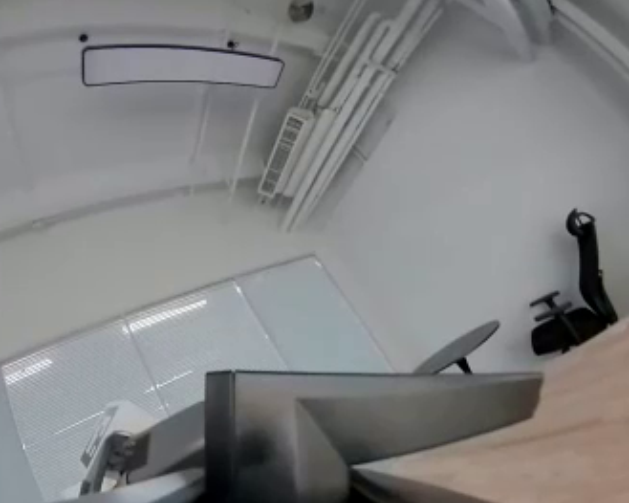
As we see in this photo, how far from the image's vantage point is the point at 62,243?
6.875 feet

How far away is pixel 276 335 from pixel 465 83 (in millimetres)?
2677

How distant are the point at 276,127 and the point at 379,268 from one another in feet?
5.911

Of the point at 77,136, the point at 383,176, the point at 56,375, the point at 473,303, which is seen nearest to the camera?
the point at 56,375

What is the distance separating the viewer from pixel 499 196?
2.175 meters

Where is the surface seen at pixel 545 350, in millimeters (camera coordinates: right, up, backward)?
(1527, -550, -1566)

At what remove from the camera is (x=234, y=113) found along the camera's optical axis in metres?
2.599

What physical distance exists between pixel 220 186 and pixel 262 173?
20.14 inches

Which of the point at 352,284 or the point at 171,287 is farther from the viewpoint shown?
the point at 352,284

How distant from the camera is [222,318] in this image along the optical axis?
7.823ft

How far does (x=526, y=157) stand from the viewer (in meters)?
1.982

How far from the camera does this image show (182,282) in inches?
95.60

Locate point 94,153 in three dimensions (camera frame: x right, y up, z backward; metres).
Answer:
(-1.753, 0.903, -2.030)

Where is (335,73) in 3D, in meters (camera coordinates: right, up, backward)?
(0.198, 1.523, -2.417)

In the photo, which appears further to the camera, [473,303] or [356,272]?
[356,272]

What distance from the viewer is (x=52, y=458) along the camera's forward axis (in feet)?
3.713

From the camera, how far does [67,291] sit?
1891 mm

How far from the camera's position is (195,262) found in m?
2.614

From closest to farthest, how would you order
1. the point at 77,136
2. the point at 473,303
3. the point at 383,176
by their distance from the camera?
the point at 77,136 < the point at 473,303 < the point at 383,176

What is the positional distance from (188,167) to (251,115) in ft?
3.052

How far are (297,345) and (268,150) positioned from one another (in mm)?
2070

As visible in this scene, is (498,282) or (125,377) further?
(498,282)

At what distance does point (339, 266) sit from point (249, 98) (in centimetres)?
198.4
